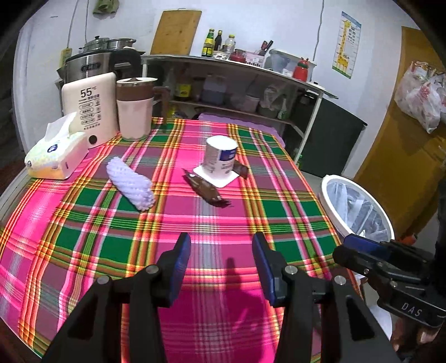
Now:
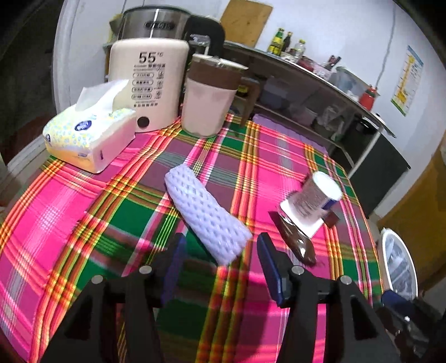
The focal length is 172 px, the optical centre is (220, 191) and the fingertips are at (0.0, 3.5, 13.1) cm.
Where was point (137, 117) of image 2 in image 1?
[87, 137]
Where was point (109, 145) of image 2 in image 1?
[71, 158]
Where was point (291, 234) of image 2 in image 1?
[198, 186]
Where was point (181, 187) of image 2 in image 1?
[113, 169]
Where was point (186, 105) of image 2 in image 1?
[120, 120]
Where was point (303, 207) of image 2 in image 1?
[208, 165]
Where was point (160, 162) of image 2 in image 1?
[105, 162]
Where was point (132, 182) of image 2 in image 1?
[88, 178]
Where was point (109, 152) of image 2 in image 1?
[72, 163]
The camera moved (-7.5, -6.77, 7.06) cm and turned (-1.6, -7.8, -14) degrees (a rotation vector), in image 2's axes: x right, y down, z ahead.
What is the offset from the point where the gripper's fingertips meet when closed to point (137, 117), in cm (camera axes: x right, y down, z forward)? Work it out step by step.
In image 1: (87, 137)
Lens distortion: too large to triangulate
Estimated depth ≈ 23.3 cm
Right of the camera ≈ -13.3 cm
Down from the camera ≈ -11.8 cm
Offset = (right, down, depth) − fingertips = (-13.3, -11.8, 23.3) − (0.0, 3.5, 13.1) = (-13.3, -15.3, 10.2) cm
Would the fingertips close on that exact spot? no
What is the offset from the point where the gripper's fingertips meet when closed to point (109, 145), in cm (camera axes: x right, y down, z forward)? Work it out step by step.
In image 1: (71, 158)
Lens distortion: too large to triangulate
Estimated depth ≈ 17.4 cm
Right of the camera ≈ -13.6 cm
Down from the camera ≈ -5.7 cm
Offset = (right, down, depth) − fingertips = (-13.6, -5.7, 17.4) − (0.0, 3.5, 13.1) = (-13.6, -9.2, 4.3) cm
Would the fingertips close on that exact spot? no
